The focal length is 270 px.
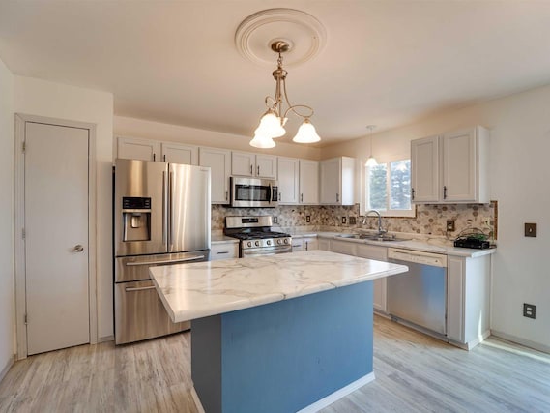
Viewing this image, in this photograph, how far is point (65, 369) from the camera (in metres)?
2.20

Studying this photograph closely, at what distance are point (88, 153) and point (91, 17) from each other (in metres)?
1.34

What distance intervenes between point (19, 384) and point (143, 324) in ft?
3.00

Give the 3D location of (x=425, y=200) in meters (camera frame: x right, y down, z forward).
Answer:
(1.71, -0.07, 3.09)

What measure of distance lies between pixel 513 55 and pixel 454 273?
1827mm

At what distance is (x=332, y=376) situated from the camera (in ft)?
6.06

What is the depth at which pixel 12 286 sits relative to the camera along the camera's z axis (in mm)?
2256

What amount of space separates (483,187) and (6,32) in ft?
13.4

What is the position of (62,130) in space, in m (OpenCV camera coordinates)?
(-1.96, -0.70, 2.47)

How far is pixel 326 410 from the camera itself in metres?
1.77

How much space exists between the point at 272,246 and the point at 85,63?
2.66 metres

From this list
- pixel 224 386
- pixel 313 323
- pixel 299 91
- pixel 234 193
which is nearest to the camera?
pixel 224 386

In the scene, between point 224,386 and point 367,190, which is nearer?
point 224,386

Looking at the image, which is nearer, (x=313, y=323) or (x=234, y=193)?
(x=313, y=323)

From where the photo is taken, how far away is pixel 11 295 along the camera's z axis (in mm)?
2242

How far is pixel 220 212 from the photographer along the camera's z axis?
3957mm

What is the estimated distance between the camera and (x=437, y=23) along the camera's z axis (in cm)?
163

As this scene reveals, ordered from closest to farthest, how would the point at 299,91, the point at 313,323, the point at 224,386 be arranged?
the point at 224,386 → the point at 313,323 → the point at 299,91

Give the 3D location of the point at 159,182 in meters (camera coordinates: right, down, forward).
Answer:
(-1.17, -0.24, 2.70)

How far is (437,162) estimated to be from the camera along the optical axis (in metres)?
2.96

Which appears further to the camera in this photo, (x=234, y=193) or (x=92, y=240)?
(x=234, y=193)

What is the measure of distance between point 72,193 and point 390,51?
9.65ft

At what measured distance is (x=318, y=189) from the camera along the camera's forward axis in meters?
4.63
